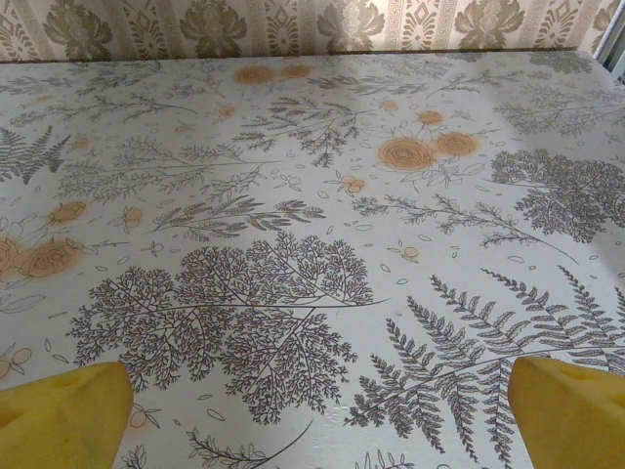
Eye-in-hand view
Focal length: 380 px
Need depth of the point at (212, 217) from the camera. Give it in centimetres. 24.3
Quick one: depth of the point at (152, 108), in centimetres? 33.3
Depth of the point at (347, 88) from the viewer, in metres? 0.350
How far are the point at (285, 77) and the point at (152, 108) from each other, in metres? 0.125
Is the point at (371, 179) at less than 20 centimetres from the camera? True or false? false
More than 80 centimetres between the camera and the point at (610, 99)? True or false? false
